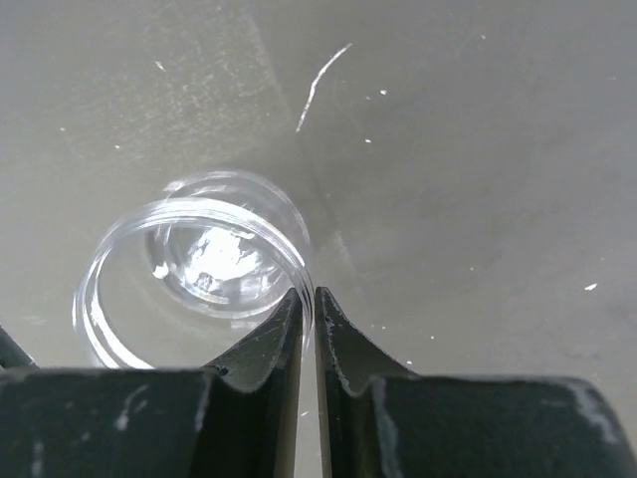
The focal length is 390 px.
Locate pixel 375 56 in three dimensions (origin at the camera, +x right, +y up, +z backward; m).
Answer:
(0.024, 0.077, -0.160)

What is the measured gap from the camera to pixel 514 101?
0.17m

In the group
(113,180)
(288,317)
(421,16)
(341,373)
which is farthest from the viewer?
(113,180)

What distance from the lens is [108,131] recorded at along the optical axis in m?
0.17

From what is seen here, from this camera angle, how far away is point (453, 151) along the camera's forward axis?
0.581 feet

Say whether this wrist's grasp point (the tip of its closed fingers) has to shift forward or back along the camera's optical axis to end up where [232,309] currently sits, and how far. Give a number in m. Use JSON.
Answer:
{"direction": "forward", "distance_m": 0.041}

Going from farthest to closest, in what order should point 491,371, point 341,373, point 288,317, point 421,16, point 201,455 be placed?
point 491,371 → point 421,16 → point 288,317 → point 341,373 → point 201,455

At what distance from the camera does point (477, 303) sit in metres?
0.21

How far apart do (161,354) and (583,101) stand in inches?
9.41

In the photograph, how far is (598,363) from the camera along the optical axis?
9.16 inches

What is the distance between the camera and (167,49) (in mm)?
155

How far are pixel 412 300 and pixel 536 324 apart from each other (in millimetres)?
75

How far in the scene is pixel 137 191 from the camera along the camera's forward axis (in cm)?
17.9

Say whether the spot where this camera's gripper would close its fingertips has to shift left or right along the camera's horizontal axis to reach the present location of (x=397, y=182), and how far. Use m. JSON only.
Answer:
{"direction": "right", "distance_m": 0.041}

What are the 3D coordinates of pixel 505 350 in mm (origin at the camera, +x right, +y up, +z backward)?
(109, -63, -226)

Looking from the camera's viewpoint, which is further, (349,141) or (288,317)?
(349,141)

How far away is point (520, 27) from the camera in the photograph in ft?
0.52

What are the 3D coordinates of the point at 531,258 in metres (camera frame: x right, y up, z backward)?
(0.111, -0.008, -0.201)

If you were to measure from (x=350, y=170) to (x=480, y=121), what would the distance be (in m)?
0.06

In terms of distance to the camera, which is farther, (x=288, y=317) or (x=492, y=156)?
(x=492, y=156)

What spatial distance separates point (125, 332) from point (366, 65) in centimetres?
17.5

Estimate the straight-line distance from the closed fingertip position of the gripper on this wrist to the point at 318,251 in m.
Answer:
0.05

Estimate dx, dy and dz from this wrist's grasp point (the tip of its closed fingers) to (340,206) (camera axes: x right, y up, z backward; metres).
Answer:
(0.014, 0.037, -0.037)

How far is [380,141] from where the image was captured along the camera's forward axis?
0.17m

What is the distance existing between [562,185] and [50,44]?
0.23m

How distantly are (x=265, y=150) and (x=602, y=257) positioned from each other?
0.18m

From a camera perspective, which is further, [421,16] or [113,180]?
[113,180]
